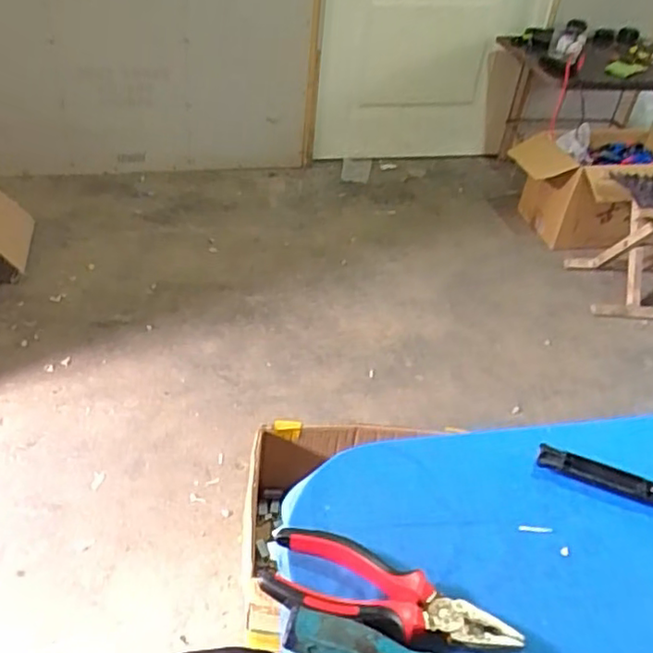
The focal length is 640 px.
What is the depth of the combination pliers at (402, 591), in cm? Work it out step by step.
Opposite edges: (275, 542), (513, 627)
Actual size across the line of sight ≈ 16.0 cm
Size in pixels = sqrt((513 - 275)^2 + (627 - 542)^2) = 253 px
Distance from the camera = focal length * actual size / size in pixels = 640 * 16.0 / 253 = 40.5 cm
